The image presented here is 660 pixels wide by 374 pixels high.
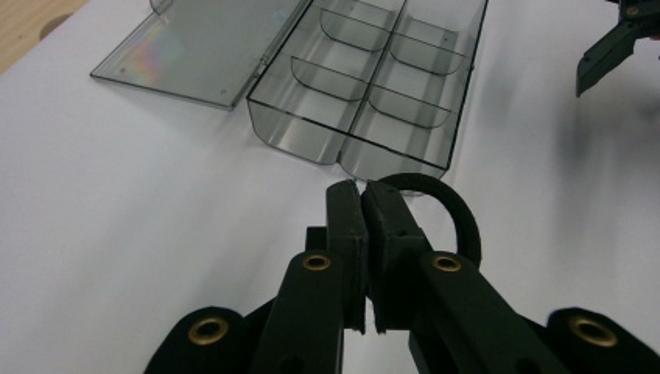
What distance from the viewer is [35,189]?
0.678 ft

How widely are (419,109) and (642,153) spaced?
7.34 inches

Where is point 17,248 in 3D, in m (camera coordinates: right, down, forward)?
(-0.178, 0.035, 0.191)

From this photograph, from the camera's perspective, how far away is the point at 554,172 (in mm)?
249

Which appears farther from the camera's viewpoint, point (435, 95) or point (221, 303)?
point (435, 95)

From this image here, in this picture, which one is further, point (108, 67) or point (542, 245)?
point (108, 67)

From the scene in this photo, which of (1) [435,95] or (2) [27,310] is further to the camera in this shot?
(1) [435,95]

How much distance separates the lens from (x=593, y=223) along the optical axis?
233 millimetres

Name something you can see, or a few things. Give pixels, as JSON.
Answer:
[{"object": "black ring", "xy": [455, 214]}, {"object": "clear compartment box", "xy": [366, 94]}]

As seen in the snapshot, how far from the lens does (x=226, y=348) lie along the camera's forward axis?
2.07 inches

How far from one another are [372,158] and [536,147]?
14.5 cm

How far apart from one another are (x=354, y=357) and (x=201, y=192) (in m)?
0.135

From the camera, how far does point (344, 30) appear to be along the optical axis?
274 millimetres

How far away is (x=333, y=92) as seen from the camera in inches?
9.90

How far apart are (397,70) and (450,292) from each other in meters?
0.245

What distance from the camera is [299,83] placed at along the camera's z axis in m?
0.257

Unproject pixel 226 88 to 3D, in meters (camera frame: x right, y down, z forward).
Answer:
(-0.078, -0.075, 0.253)

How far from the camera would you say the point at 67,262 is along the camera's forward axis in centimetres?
19.0
